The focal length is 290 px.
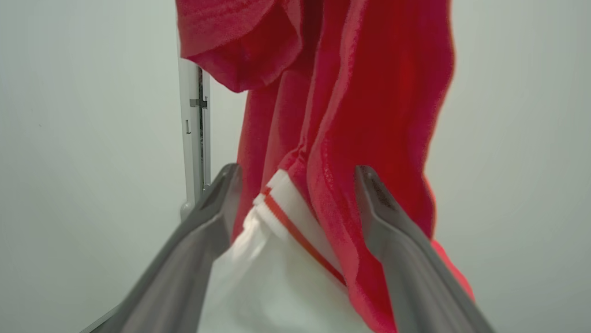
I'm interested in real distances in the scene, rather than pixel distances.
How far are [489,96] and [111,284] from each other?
2.727 feet

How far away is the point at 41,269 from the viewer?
1.549 ft

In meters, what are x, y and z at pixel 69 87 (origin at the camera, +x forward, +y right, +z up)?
(0.436, -0.369, 0.129)

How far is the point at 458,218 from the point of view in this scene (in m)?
0.569

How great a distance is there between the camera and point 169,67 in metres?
0.593

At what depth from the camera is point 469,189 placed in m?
0.544

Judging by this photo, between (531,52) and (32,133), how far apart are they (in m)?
0.791

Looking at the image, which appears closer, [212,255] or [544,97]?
[212,255]

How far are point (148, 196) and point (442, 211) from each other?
24.86 inches

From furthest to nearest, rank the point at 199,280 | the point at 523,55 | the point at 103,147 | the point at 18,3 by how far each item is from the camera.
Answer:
the point at 103,147 → the point at 523,55 → the point at 18,3 → the point at 199,280

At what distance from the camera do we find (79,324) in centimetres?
56.2

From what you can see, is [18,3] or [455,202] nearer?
[18,3]

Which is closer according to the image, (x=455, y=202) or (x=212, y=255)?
(x=212, y=255)

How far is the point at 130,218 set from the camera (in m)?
0.606

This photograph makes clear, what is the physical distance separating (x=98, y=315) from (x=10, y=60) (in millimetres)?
526

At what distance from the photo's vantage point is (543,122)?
46.1cm

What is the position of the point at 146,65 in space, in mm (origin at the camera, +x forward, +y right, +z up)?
(543, -299, 203)

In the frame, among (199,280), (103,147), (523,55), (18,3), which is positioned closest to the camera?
(199,280)

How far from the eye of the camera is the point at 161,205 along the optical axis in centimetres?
67.7

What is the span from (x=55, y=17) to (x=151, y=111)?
22.9cm

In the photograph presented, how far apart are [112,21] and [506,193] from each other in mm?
767

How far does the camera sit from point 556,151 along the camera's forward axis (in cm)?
46.7

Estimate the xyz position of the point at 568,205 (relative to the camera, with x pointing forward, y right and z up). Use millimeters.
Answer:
(482, 467, -67)
